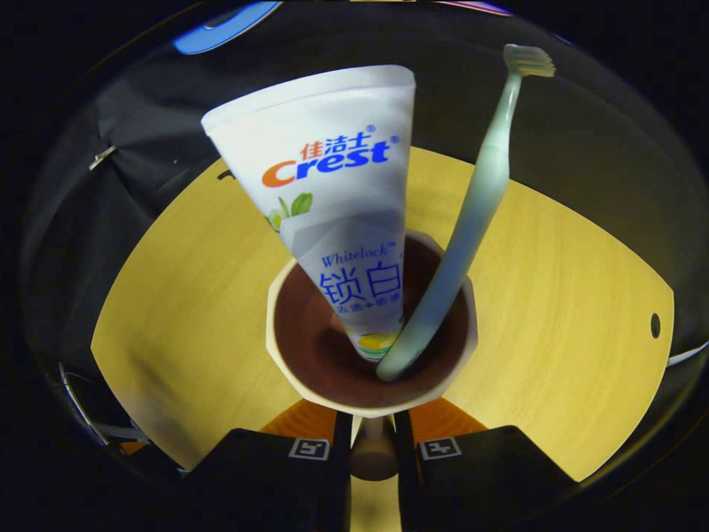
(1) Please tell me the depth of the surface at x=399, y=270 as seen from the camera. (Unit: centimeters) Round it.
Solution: 7 centimeters
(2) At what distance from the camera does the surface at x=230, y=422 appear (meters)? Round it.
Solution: 0.19 meters
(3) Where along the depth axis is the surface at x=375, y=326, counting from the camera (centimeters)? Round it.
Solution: 9 centimeters
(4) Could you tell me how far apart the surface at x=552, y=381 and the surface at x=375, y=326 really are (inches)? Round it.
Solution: 10 inches
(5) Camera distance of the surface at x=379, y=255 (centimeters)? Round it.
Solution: 7 centimeters
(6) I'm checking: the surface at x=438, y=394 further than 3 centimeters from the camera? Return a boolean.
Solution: true
